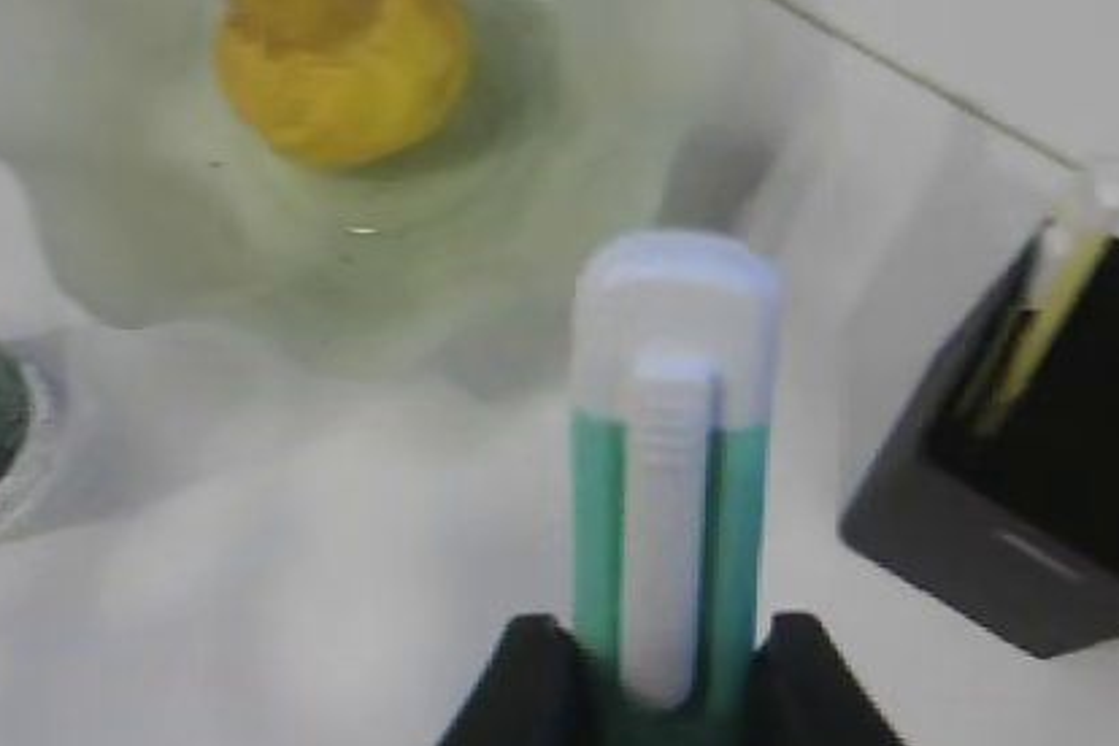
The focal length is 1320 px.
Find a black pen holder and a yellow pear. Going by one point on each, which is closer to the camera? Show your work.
Black pen holder: pixel (1096, 455), depth ≈ 32.3 cm
Yellow pear: pixel (341, 36), depth ≈ 37.1 cm
Depths: 32.3 < 37.1
Closer to the camera: black pen holder
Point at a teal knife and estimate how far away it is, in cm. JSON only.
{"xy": [668, 482], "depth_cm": 10.3}
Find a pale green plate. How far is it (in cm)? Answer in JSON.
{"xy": [66, 185], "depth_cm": 38.1}
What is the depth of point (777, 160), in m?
0.439
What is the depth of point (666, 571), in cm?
10.5
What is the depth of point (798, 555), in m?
0.398
